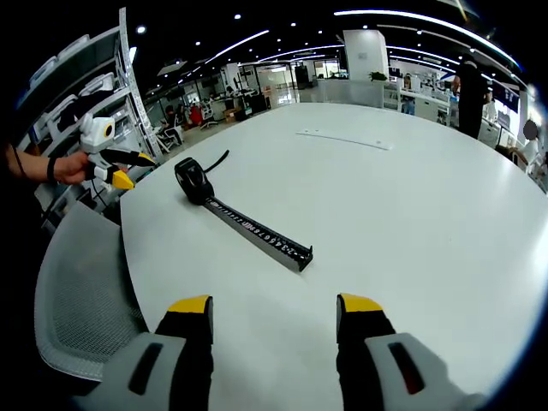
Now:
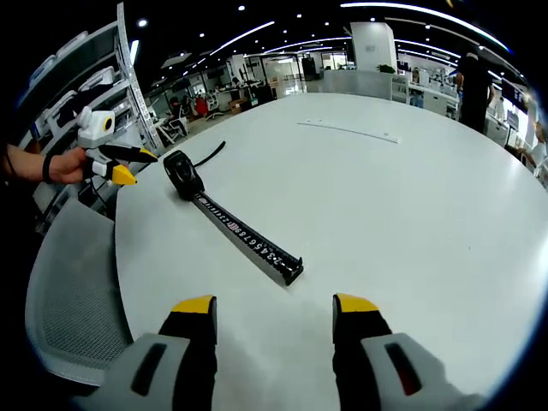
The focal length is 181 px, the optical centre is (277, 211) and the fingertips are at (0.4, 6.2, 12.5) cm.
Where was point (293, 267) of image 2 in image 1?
[306, 257]
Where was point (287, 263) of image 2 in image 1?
[299, 253]
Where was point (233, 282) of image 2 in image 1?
[245, 281]
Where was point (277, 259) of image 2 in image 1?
[292, 251]
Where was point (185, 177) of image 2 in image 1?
[197, 182]
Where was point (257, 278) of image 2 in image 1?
[270, 275]
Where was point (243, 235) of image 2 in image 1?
[262, 235]
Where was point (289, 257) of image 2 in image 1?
[301, 247]
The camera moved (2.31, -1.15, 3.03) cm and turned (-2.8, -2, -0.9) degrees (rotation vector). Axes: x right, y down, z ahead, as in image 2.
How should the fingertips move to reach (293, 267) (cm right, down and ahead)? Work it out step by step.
Match in image 1: (306, 257)
Lens distortion: small
With the camera's turn undone = (306, 257) rotated by (2.8, 2, 0.9) degrees = (312, 248)
Disparity in x = 312 - 293 = 19 px
Pixels from centre = 312 - 277 = 35 px
Depth = (focal length * move right - pixels from centre * move ahead) / disparity = (181 * 2.31 - 35 * 3.03) / 19 = (418.11 - 106.05) / 19 = 312.06 / 19 = 16.4 cm
Right of the camera ~ 1.5 cm
Down from the camera ~ 5.3 cm
Offset = (right, down, depth) - fingertips = (1.5, 5.3, 16.4) - (0.4, 6.2, 12.5) = (1.1, -0.9, 3.9) cm
Between the fingers? no
